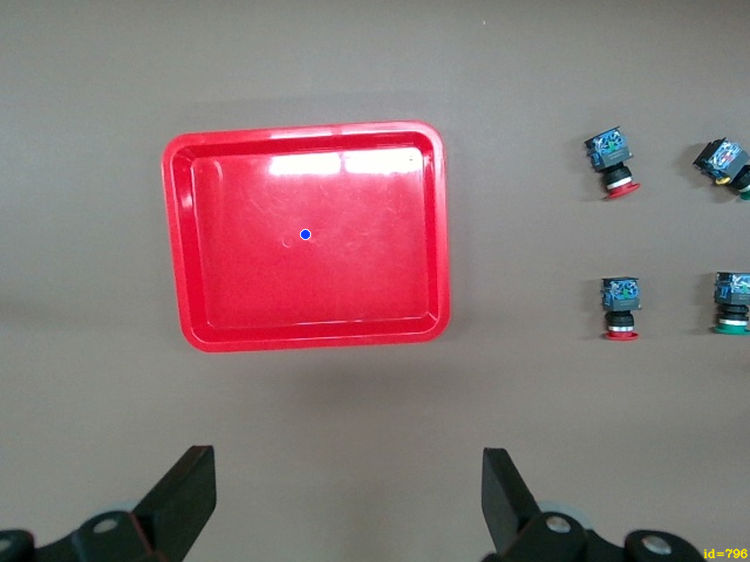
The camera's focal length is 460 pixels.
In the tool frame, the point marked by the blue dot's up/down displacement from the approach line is 9 centimeters up.
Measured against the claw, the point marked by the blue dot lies left.
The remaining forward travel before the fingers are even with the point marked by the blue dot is 43 centimeters.
